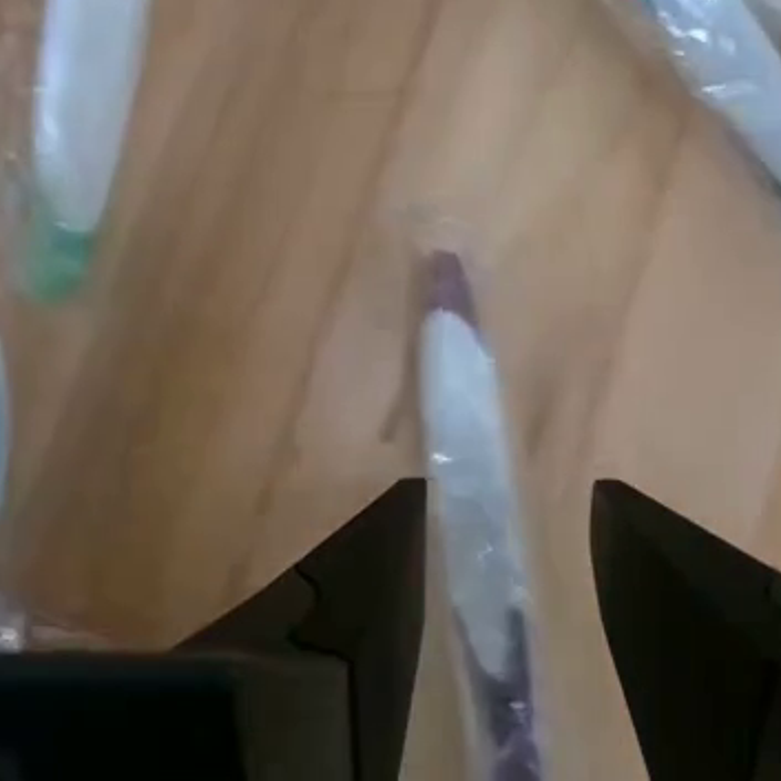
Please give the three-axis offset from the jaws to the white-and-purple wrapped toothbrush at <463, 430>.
left 7 mm, up 6 mm, forward 17 mm
